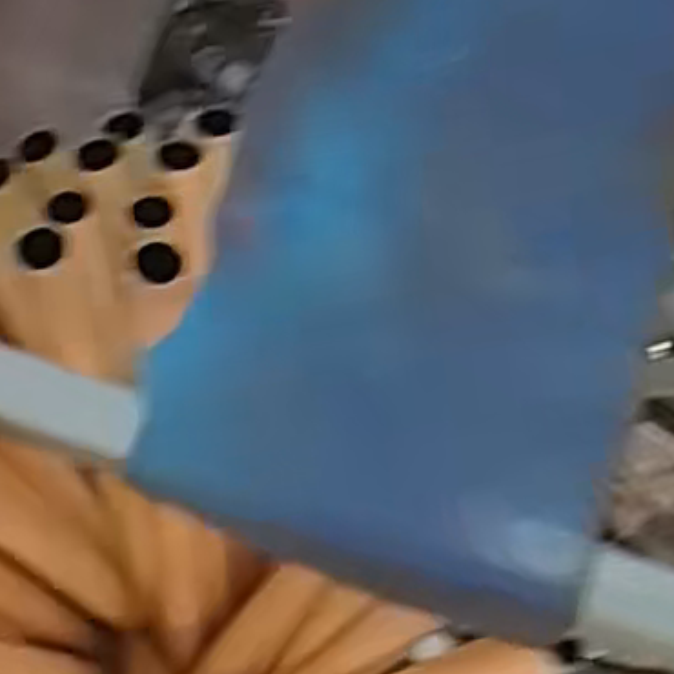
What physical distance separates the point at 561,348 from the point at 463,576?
0.289ft

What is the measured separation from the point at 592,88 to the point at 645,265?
78 millimetres

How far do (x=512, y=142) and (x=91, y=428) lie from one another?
0.631ft

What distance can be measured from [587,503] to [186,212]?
25.6cm

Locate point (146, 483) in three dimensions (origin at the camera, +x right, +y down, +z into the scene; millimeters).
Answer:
(-68, 53, 470)

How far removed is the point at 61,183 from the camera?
63.2 centimetres

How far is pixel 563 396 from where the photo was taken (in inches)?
18.57

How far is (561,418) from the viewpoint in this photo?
0.469 meters

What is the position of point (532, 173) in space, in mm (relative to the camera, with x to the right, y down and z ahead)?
(73, -61, 505)

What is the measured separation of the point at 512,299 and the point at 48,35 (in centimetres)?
88.6

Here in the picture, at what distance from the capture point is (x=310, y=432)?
47.4 cm

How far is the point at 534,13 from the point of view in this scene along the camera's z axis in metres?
0.526

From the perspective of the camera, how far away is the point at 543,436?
46.7 cm

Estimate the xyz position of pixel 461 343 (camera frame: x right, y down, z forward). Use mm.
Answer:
(45, 2, 480)

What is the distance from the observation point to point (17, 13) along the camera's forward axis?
48.61 inches

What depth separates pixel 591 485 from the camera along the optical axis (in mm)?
461

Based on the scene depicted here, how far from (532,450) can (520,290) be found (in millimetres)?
59

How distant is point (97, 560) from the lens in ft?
2.515
